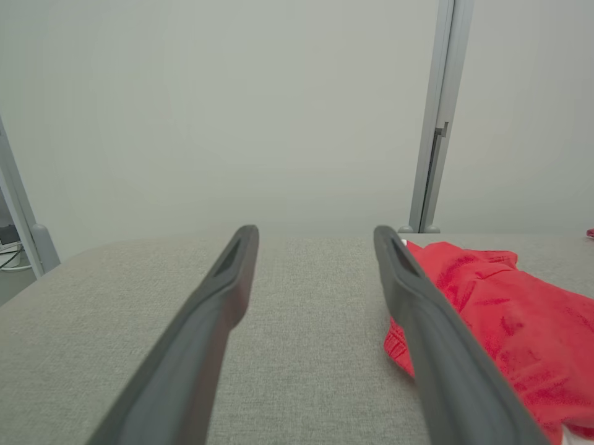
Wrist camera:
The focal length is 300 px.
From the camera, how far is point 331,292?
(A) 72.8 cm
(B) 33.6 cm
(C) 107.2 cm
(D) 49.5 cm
(B)

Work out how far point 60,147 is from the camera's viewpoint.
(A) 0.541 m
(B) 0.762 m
(B)

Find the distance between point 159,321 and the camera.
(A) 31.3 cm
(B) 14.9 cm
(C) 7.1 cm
(A)

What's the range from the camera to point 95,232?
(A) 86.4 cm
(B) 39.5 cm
(A)

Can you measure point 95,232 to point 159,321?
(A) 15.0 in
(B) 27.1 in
(B)

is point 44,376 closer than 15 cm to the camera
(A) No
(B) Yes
(A)

